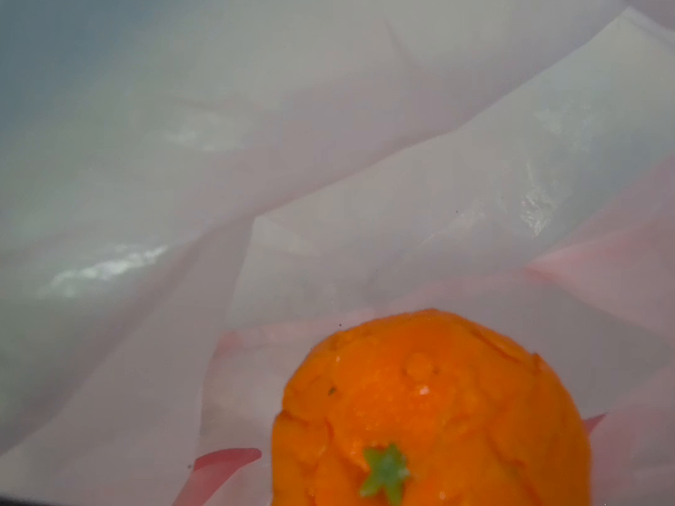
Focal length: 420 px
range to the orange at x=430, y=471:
6 centimetres
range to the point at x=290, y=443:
7 centimetres
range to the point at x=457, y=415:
6 centimetres
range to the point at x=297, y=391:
7 centimetres
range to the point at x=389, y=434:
6 centimetres
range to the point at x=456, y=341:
6 centimetres
